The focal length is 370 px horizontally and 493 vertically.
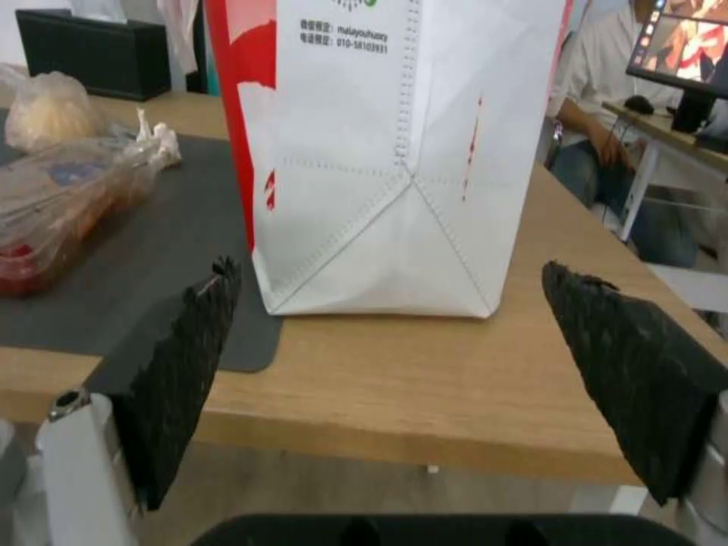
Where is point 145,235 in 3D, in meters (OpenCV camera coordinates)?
(-0.216, -0.029, 0.361)

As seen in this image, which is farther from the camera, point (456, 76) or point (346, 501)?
point (346, 501)

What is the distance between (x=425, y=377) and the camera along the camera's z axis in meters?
0.271

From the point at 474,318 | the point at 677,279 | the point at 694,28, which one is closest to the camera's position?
the point at 474,318

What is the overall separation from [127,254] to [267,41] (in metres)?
0.205

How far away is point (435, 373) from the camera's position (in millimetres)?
275

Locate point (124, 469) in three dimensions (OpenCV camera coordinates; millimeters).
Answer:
(-47, 29, 72)

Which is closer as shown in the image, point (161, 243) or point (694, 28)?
point (161, 243)

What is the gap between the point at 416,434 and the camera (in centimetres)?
23.5

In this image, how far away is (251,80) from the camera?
256 millimetres

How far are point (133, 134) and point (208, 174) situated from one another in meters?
0.145

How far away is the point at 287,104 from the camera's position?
0.251m

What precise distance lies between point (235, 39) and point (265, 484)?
1.056 meters

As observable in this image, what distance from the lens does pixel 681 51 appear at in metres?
0.967

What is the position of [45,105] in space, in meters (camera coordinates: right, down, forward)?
(-0.374, -0.150, 0.429)

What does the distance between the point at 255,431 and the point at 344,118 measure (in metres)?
0.167

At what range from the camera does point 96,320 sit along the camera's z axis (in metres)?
0.274

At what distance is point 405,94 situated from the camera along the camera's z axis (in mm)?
252

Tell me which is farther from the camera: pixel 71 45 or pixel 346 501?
pixel 346 501

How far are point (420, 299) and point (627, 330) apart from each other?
0.702 ft

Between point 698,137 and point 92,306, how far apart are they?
1.322 m

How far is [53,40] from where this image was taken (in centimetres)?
65.7

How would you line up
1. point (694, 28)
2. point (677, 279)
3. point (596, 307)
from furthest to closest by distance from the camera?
1. point (677, 279)
2. point (694, 28)
3. point (596, 307)
